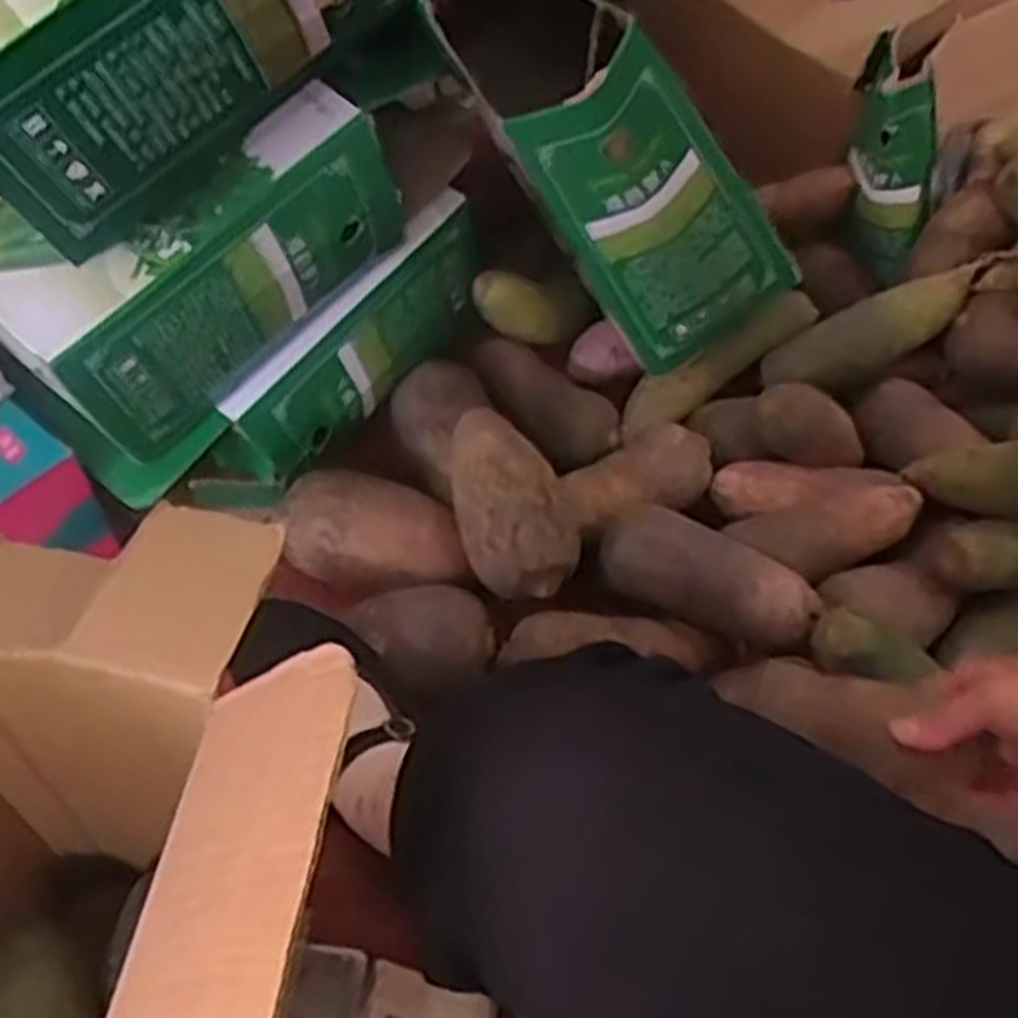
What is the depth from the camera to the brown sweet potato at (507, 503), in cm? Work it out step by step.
Edges: (478, 407), (541, 598)
Physical size parallel to the image plane ≈ 14.8 cm
Size in the image = √((541 − 478)² + (598 − 407)²) = 201 px
Focal length ≈ 1070 px
Distance = focal length × physical size / size in the image = 1070 × 14.8 / 201 = 78.8 cm
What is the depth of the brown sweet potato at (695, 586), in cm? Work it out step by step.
Edges: (601, 532), (812, 621)
Physical size parallel to the image plane ≈ 16.4 cm
Size in the image = √((812 − 601)² + (621 − 532)²) = 229 px
Distance = focal length × physical size / size in the image = 1070 × 16.4 / 229 = 76.6 cm
